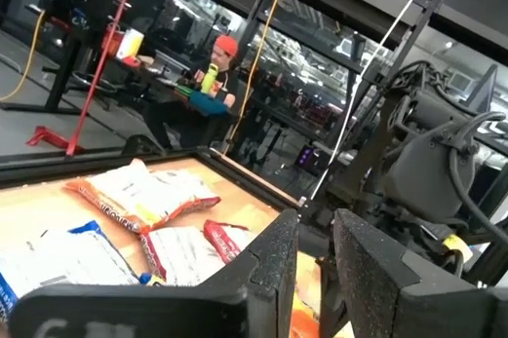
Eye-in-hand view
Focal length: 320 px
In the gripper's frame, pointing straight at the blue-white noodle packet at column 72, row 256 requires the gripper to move down.
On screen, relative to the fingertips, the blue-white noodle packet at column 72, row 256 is lower.
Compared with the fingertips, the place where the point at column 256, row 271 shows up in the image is lower.
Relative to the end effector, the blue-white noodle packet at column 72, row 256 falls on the left.
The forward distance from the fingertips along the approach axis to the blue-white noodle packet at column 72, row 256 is 130mm.
